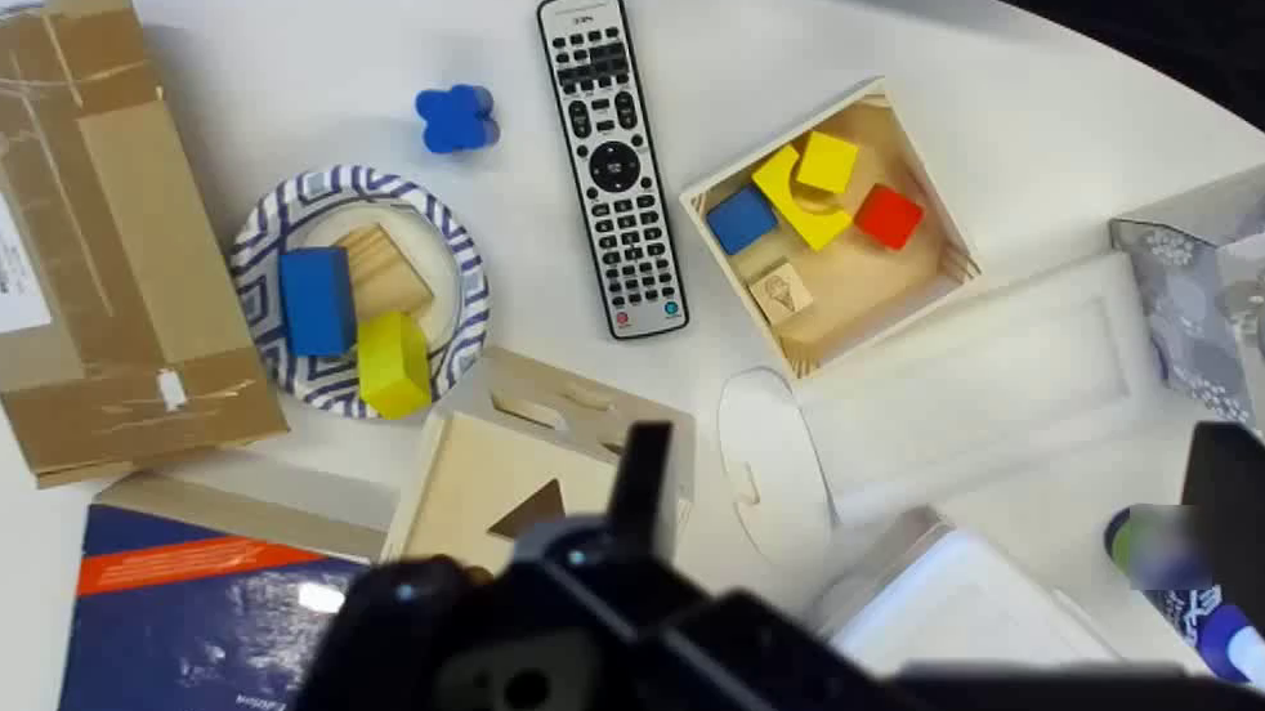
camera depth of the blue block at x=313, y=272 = 56 centimetres
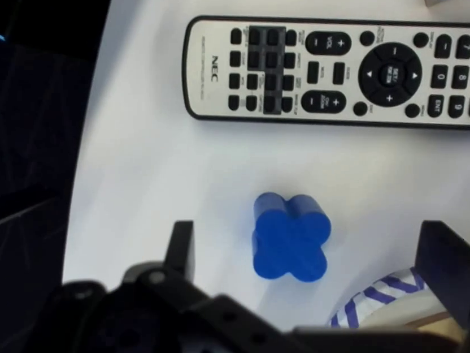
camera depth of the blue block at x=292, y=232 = 20 centimetres
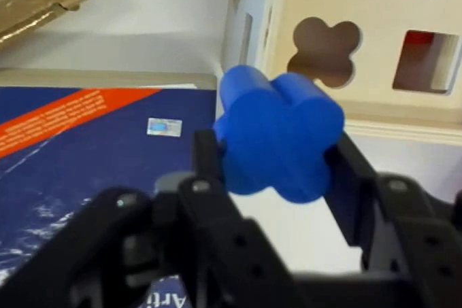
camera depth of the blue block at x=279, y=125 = 15 centimetres
